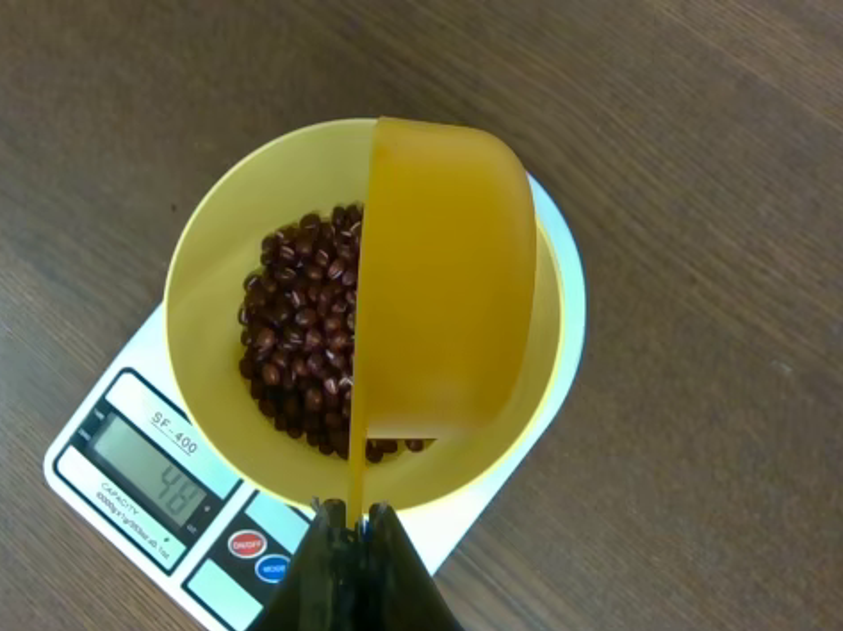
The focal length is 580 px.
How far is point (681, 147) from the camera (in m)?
0.262
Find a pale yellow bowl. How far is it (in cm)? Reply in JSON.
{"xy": [303, 175], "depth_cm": 19.7}
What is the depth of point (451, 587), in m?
0.239
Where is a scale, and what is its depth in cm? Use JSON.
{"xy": [200, 528], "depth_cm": 23.0}
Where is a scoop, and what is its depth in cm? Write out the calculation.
Position in the image: (446, 270)
Opposite edges: (357, 321), (526, 336)
Size in pixels = √((526 - 357)² + (336 - 321)²) = 170 px
Physical size ≈ 3.1 cm
Distance = focal length · physical size / size in pixels = 580 · 3.1 / 170 = 10.6 cm
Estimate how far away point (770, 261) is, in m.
0.253
